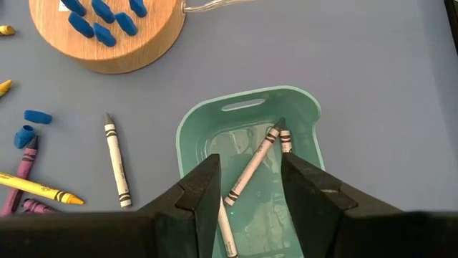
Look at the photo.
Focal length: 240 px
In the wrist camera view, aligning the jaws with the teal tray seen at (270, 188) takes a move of 27 millimeters to the right and 69 millimeters down.
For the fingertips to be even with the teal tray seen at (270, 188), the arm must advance 84 millimeters.
